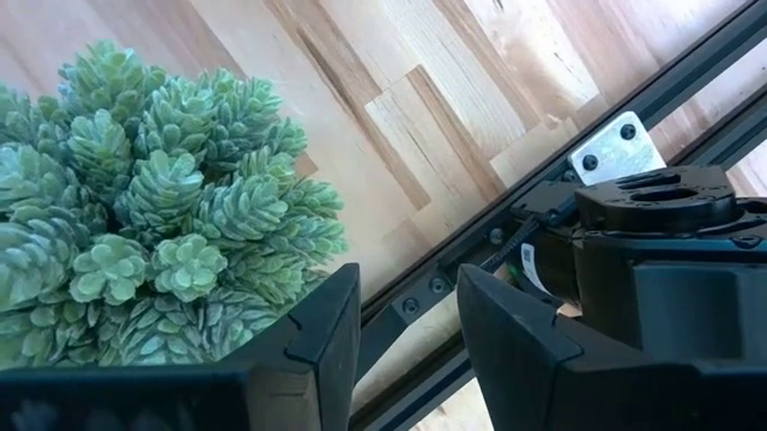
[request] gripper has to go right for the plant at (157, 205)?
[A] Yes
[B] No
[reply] B
